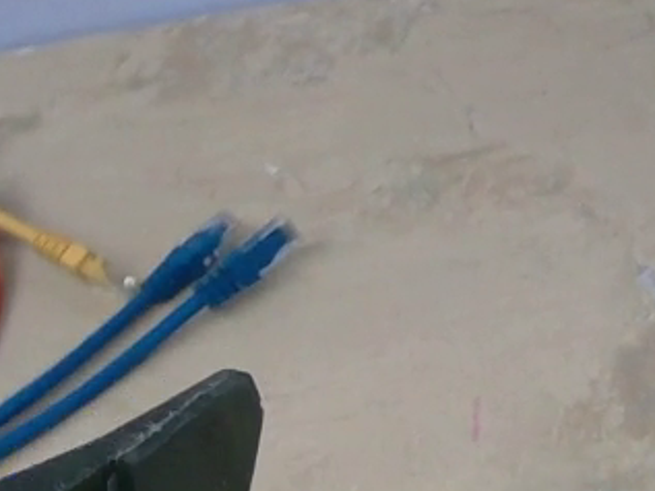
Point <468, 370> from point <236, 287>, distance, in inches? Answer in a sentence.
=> From point <468, 370> to point <236, 287> it is 3.6 inches.
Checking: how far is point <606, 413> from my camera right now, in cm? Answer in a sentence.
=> Looking through the camera, point <606, 413> is about 27.6 centimeters away.
